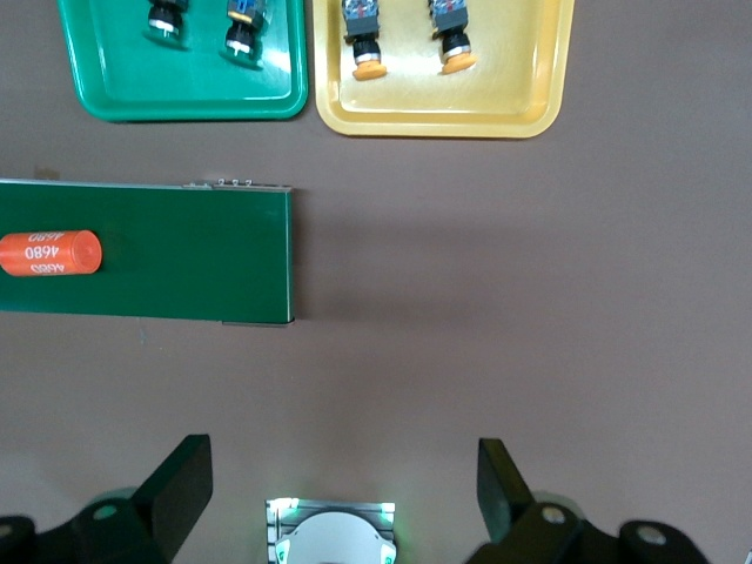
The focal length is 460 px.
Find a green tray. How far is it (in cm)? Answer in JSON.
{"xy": [129, 79], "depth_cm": 50.8}
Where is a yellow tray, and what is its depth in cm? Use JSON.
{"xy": [508, 96], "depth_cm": 51.1}
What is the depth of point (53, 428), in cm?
65.7
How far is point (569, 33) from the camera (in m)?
0.47
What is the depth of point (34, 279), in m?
0.51
